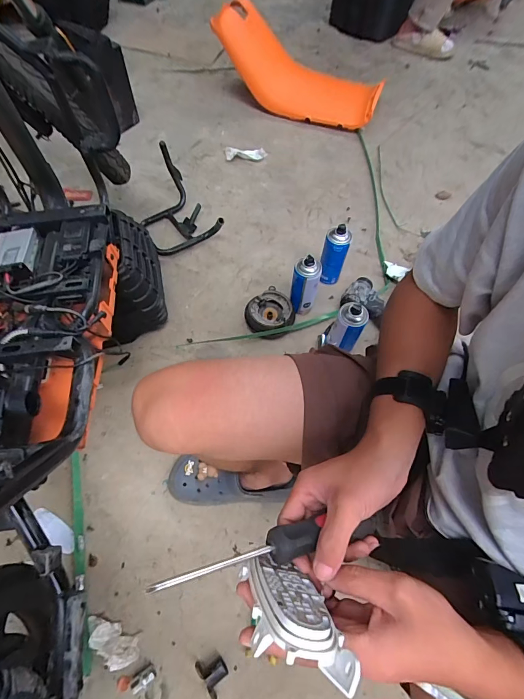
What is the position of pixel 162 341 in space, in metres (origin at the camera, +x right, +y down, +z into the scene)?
(-0.254, -0.020, 0.910)

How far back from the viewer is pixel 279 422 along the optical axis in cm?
37.9

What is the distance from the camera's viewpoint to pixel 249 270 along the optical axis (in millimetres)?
1036

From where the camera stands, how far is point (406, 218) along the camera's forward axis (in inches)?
45.32

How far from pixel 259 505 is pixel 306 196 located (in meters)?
0.97

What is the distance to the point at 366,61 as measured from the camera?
169.6 centimetres

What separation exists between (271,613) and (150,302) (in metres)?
0.72

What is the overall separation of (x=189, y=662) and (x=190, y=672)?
14 mm

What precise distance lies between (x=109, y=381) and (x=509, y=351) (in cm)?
79.4

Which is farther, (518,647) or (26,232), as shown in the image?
(26,232)

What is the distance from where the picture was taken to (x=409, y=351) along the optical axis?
0.37 m

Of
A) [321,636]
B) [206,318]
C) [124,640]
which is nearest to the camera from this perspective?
[321,636]

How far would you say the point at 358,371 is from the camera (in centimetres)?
41.9

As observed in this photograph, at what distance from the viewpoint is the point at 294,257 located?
3.495ft

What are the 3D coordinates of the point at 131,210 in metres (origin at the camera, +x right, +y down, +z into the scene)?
(-0.427, -0.453, 1.172)

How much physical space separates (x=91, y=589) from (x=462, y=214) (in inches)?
32.15

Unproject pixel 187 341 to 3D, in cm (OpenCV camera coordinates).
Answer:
(-18.9, -2.1, 90.6)

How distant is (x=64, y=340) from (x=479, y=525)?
23.12 inches

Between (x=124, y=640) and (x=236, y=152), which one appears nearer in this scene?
(x=124, y=640)

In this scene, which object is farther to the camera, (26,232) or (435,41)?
(435,41)

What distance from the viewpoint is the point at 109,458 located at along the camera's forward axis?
766mm

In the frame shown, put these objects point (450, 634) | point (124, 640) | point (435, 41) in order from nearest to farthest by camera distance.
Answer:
point (450, 634), point (124, 640), point (435, 41)

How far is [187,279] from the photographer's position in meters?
1.02
